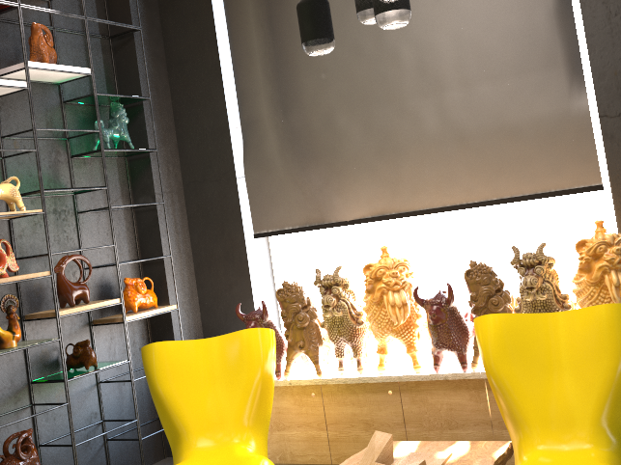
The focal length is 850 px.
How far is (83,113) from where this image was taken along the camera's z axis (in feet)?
17.2

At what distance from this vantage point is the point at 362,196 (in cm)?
507

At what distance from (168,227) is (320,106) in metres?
1.29

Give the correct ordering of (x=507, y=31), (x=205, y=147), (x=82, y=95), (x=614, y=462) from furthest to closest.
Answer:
(x=205, y=147) > (x=82, y=95) > (x=507, y=31) > (x=614, y=462)

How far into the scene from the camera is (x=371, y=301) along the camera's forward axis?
4.33m

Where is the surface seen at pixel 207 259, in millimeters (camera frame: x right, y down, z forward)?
(-683, 179, 5675)

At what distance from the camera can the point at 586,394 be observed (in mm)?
3219

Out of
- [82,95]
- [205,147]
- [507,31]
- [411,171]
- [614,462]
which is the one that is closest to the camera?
[614,462]

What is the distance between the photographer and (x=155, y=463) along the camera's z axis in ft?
18.0

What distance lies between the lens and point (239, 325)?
18.3ft

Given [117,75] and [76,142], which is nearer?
[76,142]

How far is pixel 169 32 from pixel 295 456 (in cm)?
287

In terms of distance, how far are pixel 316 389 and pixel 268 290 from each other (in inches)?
46.4

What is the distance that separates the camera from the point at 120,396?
17.3 ft

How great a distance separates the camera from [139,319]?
509 cm

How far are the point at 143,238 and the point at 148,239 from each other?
4 cm

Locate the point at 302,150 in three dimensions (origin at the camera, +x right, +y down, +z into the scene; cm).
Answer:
(-5, -50, 523)

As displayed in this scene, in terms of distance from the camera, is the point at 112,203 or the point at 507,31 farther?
the point at 112,203

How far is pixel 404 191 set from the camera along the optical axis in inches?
195

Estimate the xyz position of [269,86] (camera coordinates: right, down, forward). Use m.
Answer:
(-0.26, -0.93, 5.35)

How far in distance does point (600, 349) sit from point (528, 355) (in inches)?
10.6

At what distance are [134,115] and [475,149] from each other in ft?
7.30

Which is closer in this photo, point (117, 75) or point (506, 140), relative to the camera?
point (506, 140)
